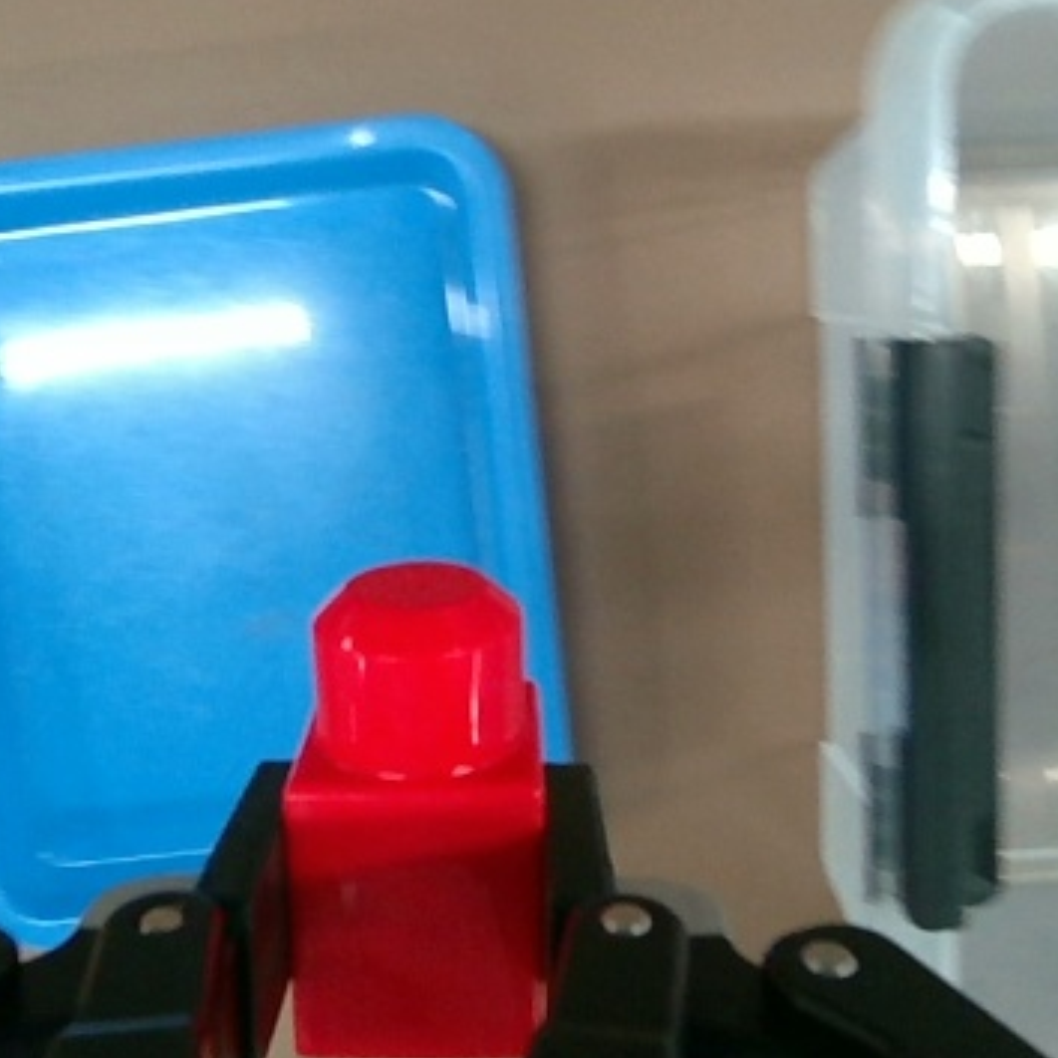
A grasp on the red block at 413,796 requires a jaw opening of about thirty millimetres.
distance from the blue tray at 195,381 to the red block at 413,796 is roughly three hundred ninety-one millimetres
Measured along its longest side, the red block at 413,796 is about fifty-eight millimetres.
